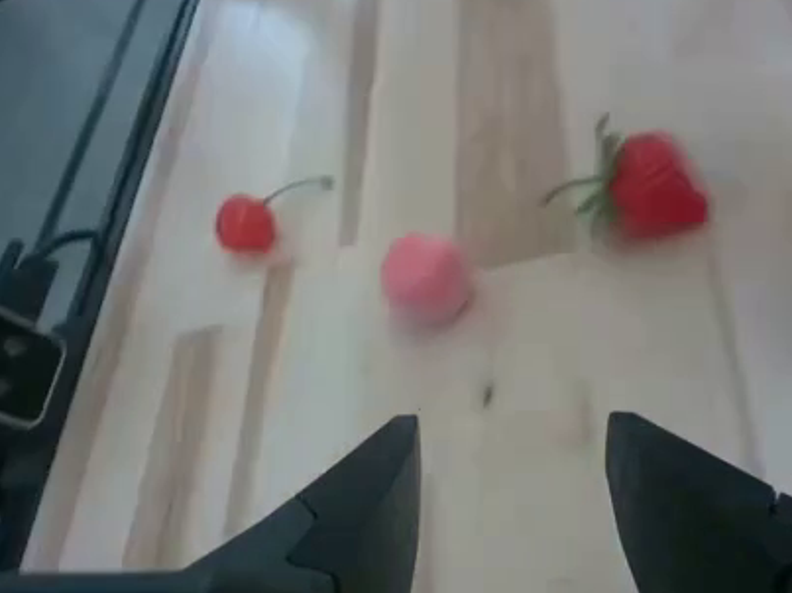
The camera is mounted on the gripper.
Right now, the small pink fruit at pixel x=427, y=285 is 11.0 cm from the gripper tips.
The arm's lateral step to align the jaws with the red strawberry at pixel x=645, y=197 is 4.9 cm right.
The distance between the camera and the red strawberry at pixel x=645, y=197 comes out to 20.0 cm.
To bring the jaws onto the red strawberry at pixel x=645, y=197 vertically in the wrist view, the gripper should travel 2.4 cm up.
